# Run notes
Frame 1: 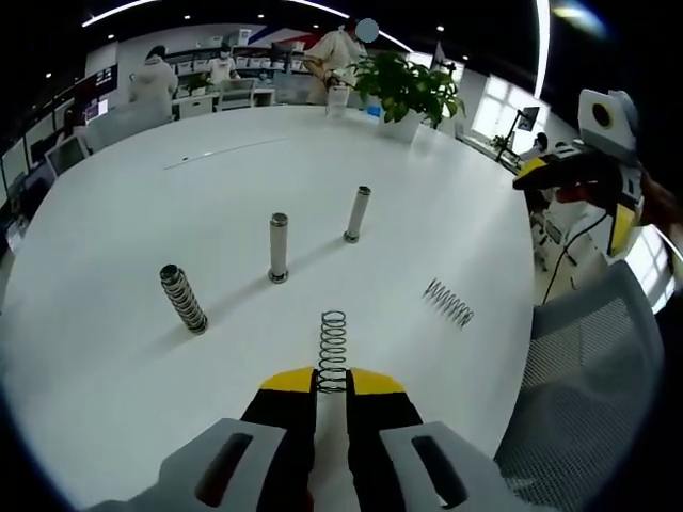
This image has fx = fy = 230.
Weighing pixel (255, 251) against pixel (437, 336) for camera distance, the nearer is pixel (437, 336).
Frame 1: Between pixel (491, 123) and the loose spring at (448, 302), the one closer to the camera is the loose spring at (448, 302).
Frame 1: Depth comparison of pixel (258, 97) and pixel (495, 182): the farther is pixel (258, 97).
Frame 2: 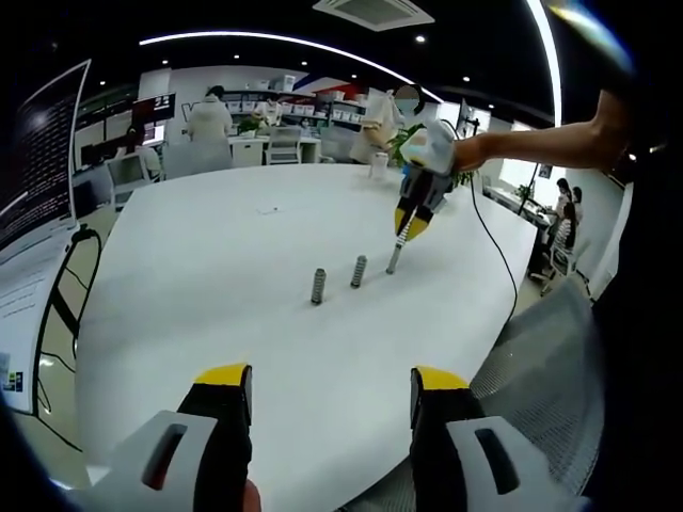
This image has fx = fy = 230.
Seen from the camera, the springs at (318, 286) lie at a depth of 30.6 centimetres.
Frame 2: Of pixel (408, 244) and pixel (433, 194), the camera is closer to pixel (433, 194).
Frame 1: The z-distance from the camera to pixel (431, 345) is 16.2 centimetres.
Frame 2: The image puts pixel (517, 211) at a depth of 244.5 centimetres.
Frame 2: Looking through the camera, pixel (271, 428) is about 17.3 centimetres away.
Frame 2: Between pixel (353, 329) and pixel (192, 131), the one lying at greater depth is pixel (192, 131).
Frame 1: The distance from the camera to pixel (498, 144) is 259.3 centimetres.
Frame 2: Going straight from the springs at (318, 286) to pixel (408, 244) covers 31.5 centimetres.
